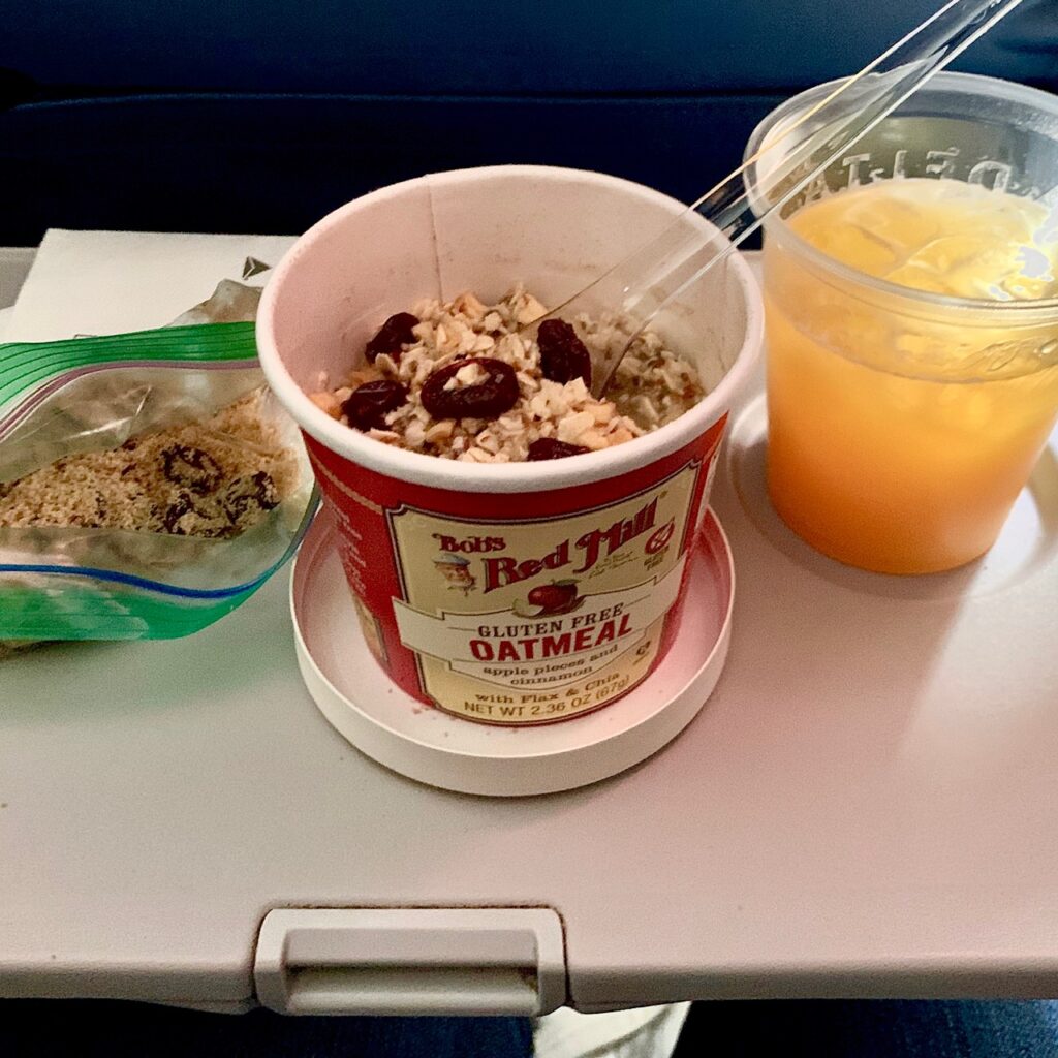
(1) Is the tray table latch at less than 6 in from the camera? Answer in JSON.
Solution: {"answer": false}
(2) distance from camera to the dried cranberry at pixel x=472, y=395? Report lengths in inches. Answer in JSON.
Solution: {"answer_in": 13.2}
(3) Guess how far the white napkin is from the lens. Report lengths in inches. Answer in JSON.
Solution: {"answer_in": 18.8}
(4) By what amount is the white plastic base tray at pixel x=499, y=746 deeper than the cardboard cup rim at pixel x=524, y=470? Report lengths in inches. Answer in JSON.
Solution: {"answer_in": 2.5}
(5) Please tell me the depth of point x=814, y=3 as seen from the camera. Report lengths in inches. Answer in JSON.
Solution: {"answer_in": 19.5}
